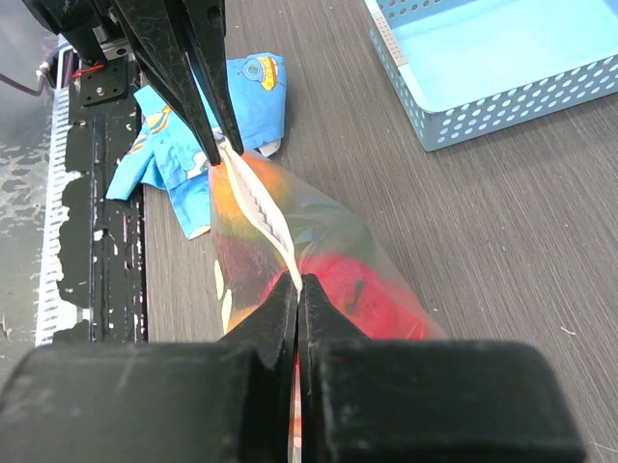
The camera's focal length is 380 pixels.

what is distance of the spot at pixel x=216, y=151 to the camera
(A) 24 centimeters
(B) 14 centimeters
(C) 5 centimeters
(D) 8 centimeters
(A)
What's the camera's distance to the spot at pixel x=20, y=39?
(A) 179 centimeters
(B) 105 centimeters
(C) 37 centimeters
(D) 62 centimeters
(D)
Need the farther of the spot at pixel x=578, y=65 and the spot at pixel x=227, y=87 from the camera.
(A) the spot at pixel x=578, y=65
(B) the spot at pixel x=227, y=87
(A)
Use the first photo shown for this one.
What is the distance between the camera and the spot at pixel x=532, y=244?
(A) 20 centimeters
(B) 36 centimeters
(B)
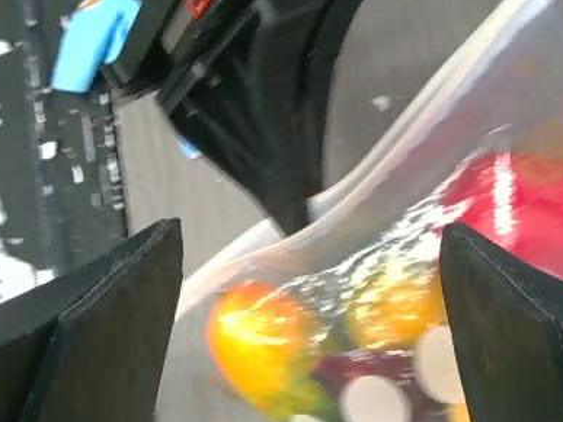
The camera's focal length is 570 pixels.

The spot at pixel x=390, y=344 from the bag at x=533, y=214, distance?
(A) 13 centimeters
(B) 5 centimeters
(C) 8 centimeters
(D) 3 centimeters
(C)
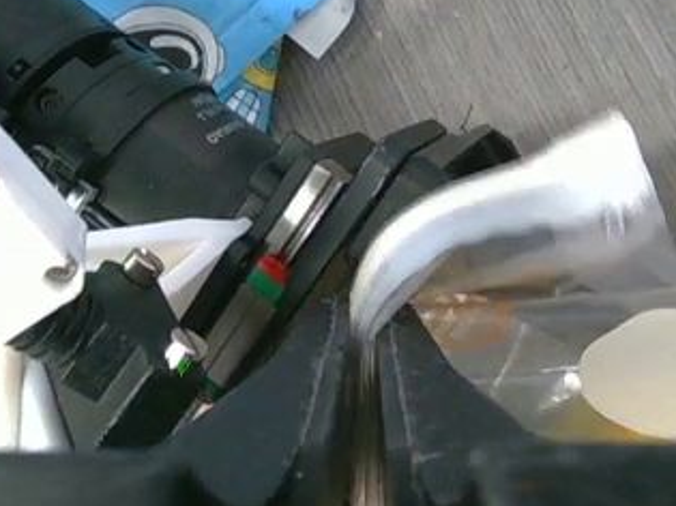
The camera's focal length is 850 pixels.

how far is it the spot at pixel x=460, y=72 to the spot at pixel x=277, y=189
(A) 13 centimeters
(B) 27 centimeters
(A)
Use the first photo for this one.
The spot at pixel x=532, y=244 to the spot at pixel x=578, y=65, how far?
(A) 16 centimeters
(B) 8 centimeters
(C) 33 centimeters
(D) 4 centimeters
(A)
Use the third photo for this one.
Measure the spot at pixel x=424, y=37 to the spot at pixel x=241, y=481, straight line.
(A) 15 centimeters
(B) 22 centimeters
(B)
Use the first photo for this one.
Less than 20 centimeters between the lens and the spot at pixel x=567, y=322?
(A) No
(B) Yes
(A)
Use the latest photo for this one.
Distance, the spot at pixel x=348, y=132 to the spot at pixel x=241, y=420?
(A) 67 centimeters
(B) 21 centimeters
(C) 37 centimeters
(B)
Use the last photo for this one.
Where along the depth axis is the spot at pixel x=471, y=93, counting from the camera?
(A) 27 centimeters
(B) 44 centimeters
(A)
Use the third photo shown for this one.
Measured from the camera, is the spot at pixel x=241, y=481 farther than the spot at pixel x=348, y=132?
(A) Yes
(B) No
(B)
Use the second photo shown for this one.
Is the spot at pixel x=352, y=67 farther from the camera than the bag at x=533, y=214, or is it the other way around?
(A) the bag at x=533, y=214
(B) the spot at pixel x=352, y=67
(B)
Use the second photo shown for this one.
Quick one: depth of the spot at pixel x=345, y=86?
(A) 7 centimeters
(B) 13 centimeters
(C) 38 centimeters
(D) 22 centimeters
(C)
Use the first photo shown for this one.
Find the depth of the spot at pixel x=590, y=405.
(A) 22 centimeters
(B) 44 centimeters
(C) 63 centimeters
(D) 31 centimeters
(D)
